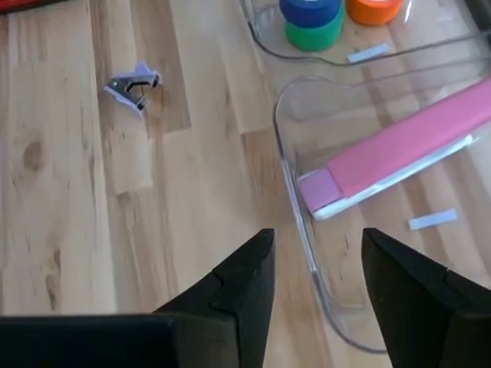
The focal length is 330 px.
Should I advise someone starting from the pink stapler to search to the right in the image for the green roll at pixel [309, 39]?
No
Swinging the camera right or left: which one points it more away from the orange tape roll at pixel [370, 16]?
Left
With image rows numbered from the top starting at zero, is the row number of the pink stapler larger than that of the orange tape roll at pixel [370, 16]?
Yes
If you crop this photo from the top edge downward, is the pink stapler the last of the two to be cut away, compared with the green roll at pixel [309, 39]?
Yes
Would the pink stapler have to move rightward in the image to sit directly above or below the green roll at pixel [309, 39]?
No
